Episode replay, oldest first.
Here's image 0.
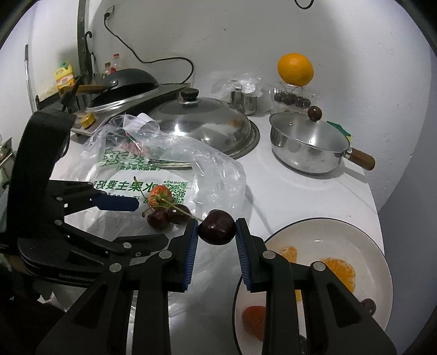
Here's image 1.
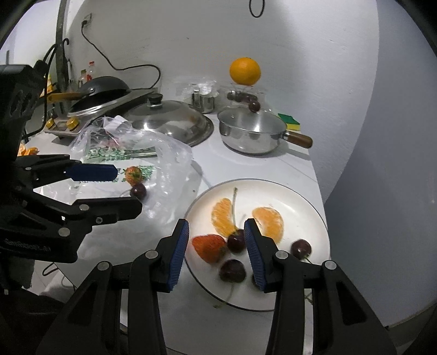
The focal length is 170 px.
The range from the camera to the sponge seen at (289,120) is 0.529 metres.
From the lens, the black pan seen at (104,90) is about 0.477 metres away.
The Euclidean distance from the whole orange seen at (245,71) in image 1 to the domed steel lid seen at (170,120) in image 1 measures 0.251 metres.
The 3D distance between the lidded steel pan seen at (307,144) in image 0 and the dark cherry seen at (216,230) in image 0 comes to 0.201 metres.
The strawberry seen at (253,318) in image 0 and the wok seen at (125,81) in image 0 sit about 0.662 metres from each other.
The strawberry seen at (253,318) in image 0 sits 0.093 metres from the camera.
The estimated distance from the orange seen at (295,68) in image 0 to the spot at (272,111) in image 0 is 0.156 metres.
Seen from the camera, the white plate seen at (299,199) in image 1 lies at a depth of 0.225 metres.
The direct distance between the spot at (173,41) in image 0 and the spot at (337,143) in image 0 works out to 0.689 metres.
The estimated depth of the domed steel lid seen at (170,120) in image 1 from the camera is 0.385 metres.
